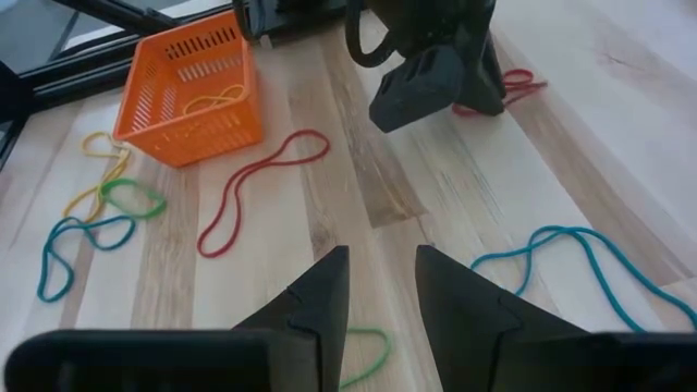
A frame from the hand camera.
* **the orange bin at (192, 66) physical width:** 12 cm.
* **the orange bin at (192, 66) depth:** 38 cm.
